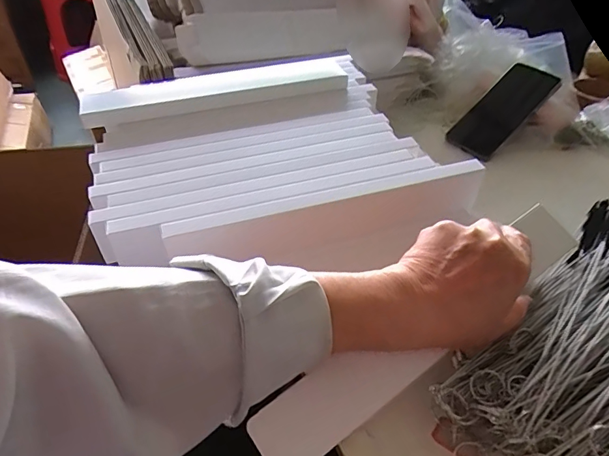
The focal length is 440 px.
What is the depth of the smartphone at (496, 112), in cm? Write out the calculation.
Opposite edges: (542, 70), (463, 151)
Actual size across the line of sight ≈ 16.4 cm
Size in pixels = √((542 - 463)² + (151 - 70)²) = 113 px
Depth = focal length × actual size / size in pixels = 440 × 16.4 / 113 = 63.9 cm
